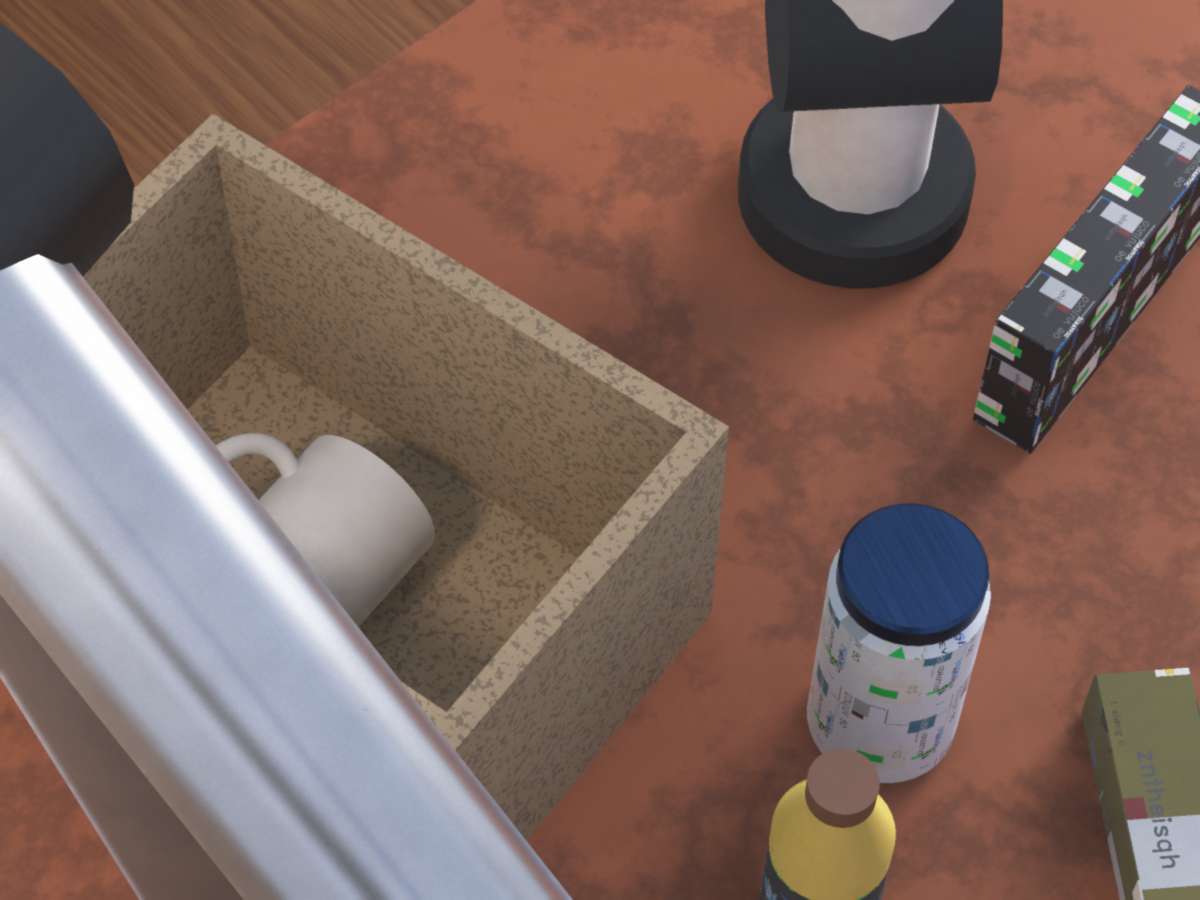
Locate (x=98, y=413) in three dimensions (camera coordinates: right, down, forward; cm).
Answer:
(-13.1, -1.0, 71.1)

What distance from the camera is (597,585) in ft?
3.817

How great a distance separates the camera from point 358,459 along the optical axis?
4.264ft

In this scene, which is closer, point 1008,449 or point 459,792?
point 459,792

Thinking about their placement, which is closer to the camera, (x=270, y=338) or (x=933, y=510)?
(x=933, y=510)

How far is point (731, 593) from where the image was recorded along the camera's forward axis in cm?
135.4

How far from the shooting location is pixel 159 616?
0.708 meters

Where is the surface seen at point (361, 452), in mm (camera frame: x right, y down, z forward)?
(-114, 1, 1302)

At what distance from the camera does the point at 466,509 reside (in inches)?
54.14

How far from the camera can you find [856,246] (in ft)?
4.686

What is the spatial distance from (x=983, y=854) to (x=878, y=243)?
1.104 feet

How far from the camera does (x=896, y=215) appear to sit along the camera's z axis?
1440 millimetres

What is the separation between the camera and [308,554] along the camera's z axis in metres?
1.273

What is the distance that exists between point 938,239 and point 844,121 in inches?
3.84

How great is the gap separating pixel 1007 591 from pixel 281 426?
380 mm

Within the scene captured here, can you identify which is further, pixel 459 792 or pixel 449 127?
pixel 449 127

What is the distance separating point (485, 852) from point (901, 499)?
0.687m

